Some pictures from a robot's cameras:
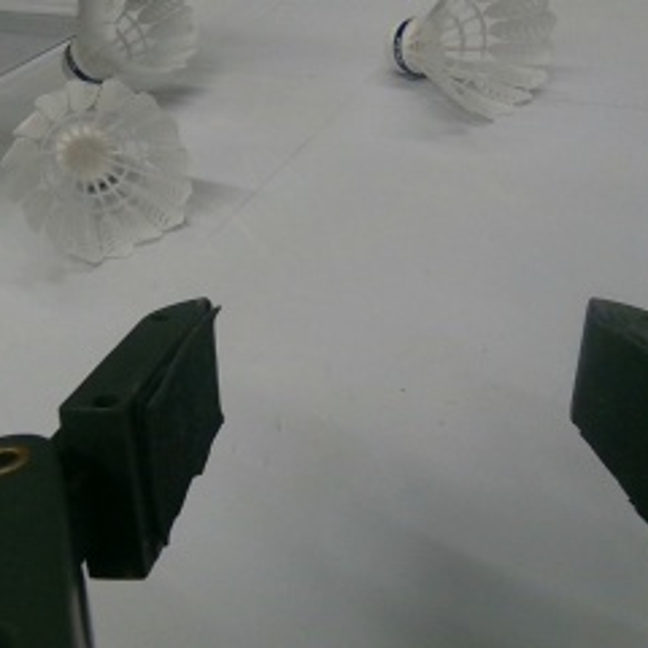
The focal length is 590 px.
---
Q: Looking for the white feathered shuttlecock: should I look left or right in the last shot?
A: left
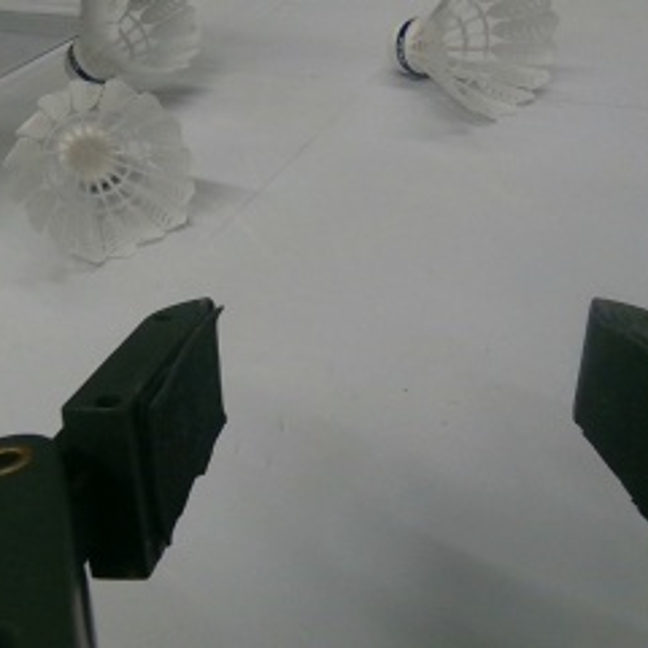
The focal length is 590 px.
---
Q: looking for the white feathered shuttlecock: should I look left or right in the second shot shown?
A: left
